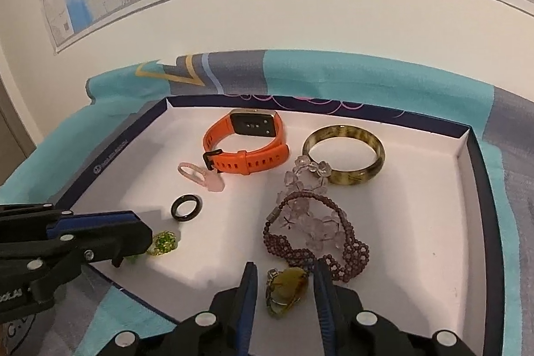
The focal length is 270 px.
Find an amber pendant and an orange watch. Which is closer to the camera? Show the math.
Amber pendant: pixel (285, 287), depth ≈ 12.4 cm
Orange watch: pixel (239, 122), depth ≈ 22.0 cm
Comparison: 12.4 < 22.0
Closer: amber pendant
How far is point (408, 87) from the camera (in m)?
0.228
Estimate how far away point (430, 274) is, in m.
0.129
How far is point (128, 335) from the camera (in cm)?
6.4
